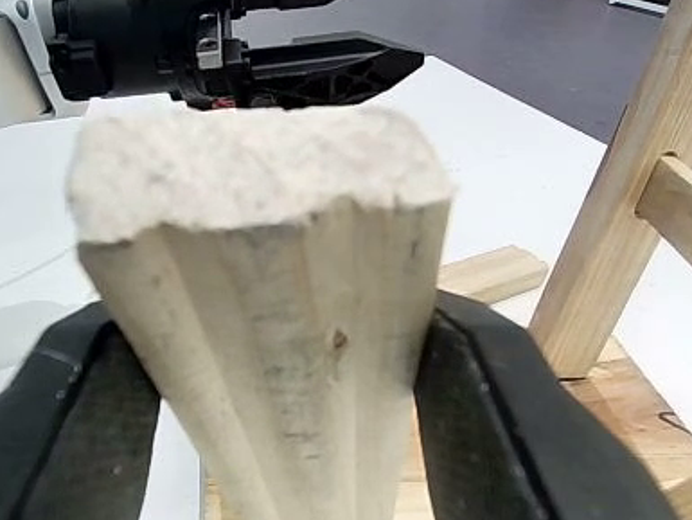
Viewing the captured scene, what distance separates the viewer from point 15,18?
8.44 inches

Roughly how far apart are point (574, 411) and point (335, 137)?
0.141 feet

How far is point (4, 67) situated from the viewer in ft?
0.724

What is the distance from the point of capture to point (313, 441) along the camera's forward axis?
0.315ft

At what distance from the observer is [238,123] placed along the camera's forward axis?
6.9 centimetres

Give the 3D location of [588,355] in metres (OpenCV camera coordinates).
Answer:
(0.122, 0.048, 0.289)

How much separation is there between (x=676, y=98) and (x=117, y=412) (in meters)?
0.224

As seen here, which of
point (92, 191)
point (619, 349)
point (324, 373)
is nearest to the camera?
point (92, 191)

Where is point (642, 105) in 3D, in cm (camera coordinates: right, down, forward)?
(11.4, -6.0, 22.4)

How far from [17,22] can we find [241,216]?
0.218 metres

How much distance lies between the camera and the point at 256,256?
65mm

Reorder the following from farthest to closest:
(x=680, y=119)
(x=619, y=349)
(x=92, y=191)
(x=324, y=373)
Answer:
(x=619, y=349), (x=680, y=119), (x=324, y=373), (x=92, y=191)

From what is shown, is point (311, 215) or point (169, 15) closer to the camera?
point (311, 215)

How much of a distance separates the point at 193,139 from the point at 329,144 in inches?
0.68

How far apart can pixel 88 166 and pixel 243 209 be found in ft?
0.065

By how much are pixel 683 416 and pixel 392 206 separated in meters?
0.311

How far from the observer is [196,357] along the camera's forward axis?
0.075m

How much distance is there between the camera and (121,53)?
224 mm

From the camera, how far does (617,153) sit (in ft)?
0.773

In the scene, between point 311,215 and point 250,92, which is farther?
point 250,92

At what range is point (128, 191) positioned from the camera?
62 mm

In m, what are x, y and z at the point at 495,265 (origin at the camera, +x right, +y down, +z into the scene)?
(0.106, 0.004, 0.403)

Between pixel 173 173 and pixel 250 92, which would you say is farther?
pixel 250 92
